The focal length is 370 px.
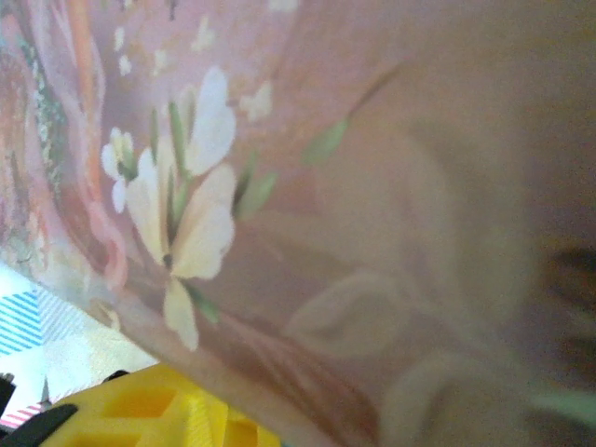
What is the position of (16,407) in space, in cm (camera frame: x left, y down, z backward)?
(40.9, 26.9, -53.5)

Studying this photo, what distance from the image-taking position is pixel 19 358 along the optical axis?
53.4 centimetres

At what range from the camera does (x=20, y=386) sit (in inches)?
21.16

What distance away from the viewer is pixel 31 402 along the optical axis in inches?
21.54

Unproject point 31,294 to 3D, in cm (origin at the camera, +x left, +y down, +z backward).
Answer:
(39.2, 10.4, -54.1)

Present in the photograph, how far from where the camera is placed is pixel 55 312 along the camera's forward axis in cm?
42.7

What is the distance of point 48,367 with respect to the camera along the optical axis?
0.491 m

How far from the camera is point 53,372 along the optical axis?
472 millimetres

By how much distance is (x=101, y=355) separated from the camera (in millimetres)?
331

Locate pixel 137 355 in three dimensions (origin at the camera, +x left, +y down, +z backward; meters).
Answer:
(0.118, 0.099, -0.275)

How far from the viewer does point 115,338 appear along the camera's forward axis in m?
0.304

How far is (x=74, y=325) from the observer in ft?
1.253
